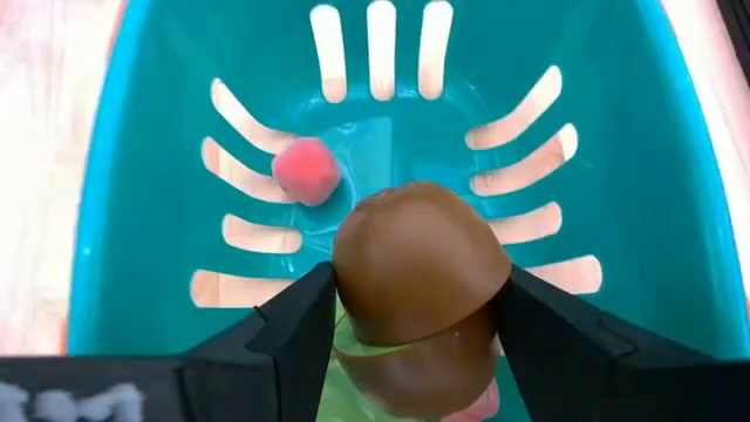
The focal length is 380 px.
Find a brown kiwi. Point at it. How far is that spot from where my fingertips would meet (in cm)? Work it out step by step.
Where the fingertips would meet: pixel (413, 278), depth ≈ 10.9 cm
Brown kiwi: pixel (420, 258), depth ≈ 8.7 cm
Ahead = object depth - fingertip depth = 8.7 - 10.9 = -2.2 cm
Right of the fingertips ≈ 0.0 cm
Down from the fingertips ≈ -0.8 cm
Total distance = sqrt(ahead^2 + right^2 + down^2) = sqrt((-2.2)^2 + 0.0^2 + (-0.8)^2) = 2.3 cm
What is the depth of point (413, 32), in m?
0.184
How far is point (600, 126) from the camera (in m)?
0.133
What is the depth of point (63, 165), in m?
0.208
